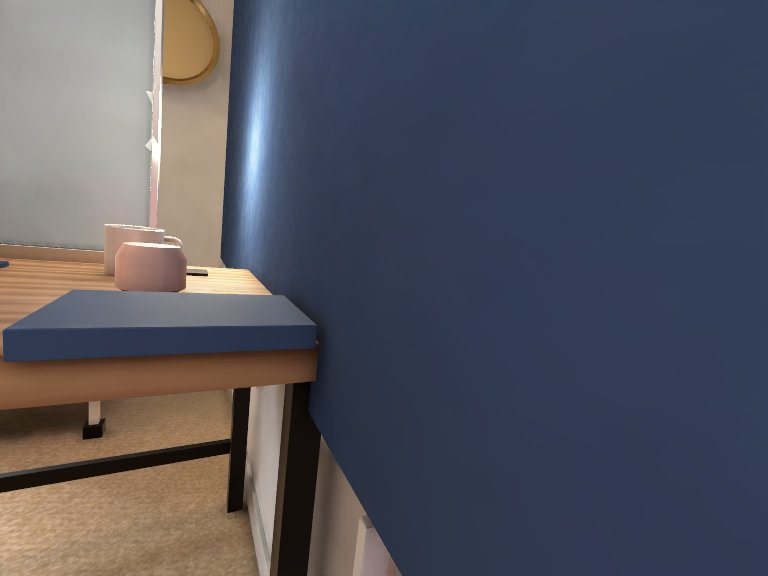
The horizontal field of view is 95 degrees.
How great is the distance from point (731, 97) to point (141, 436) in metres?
1.80

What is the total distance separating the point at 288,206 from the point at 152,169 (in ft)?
1.59

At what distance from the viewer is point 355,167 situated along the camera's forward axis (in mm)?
348

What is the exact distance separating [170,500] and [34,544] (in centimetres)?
30.4

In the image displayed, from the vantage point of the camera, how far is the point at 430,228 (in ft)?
0.76

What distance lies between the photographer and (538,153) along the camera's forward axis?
0.16 metres

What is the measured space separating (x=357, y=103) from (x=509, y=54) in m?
0.20

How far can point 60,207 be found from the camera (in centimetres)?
78.3

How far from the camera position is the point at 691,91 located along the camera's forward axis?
0.11 m

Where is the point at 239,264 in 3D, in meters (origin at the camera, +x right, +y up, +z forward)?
(-0.513, 0.083, 1.239)

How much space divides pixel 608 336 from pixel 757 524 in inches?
2.39

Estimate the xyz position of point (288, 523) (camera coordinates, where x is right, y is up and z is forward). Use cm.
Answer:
(-12.9, -31.8, 47.1)

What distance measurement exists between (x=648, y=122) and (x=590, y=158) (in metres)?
0.02

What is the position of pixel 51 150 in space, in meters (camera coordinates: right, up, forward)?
(-0.724, 0.299, 0.760)

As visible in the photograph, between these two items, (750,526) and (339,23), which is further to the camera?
(339,23)

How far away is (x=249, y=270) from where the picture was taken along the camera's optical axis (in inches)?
39.50

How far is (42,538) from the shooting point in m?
0.93

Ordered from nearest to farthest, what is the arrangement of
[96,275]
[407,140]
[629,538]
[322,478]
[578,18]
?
1. [629,538]
2. [578,18]
3. [407,140]
4. [322,478]
5. [96,275]

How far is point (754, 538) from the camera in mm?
95

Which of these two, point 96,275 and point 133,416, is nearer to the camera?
point 96,275

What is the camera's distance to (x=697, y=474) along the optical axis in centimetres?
10.6

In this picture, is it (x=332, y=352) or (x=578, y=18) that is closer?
(x=578, y=18)

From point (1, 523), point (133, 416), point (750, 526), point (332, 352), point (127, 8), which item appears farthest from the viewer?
point (133, 416)
